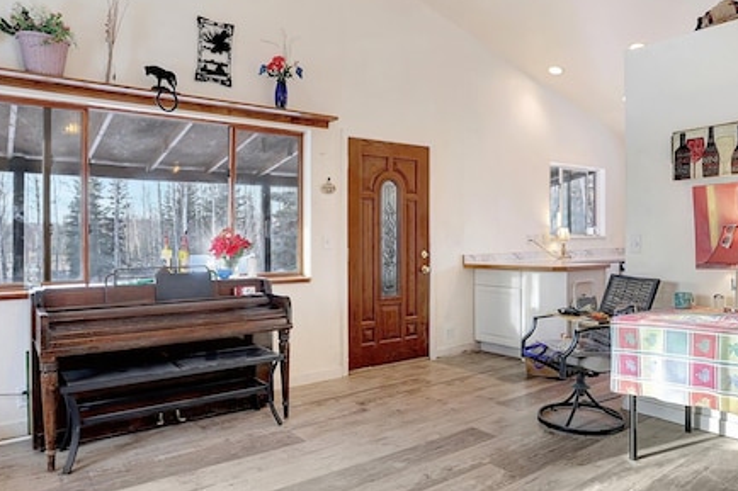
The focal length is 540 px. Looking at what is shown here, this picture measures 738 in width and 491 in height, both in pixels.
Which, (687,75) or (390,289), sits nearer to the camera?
(687,75)

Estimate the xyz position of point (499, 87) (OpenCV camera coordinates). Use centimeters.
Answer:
(142, -172, 576)

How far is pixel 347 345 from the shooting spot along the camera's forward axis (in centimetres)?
478

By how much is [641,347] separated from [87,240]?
3.40m

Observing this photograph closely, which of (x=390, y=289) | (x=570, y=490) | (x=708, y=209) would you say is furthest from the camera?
(x=390, y=289)

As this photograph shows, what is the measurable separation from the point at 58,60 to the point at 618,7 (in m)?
4.18

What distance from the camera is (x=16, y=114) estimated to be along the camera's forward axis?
3.47 m

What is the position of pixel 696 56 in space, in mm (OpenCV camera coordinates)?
(2079, -1198, 3258)

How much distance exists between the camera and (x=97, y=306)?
3.32 metres

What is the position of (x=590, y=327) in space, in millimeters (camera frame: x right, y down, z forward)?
(1373, 501, 3266)

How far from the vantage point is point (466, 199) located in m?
5.54

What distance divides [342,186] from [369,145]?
0.48 m

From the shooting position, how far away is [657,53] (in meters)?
3.47

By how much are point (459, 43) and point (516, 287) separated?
2.56 metres

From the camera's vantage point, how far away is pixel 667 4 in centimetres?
413

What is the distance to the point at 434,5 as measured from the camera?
519cm

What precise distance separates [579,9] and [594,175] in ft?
8.99

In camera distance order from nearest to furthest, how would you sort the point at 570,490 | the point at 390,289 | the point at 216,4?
the point at 570,490, the point at 216,4, the point at 390,289

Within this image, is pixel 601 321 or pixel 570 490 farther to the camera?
pixel 601 321

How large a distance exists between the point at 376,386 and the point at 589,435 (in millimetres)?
1737

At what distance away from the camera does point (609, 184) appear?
270 inches

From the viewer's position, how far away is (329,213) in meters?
4.66

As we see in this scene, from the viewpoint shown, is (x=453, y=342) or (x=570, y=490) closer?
(x=570, y=490)
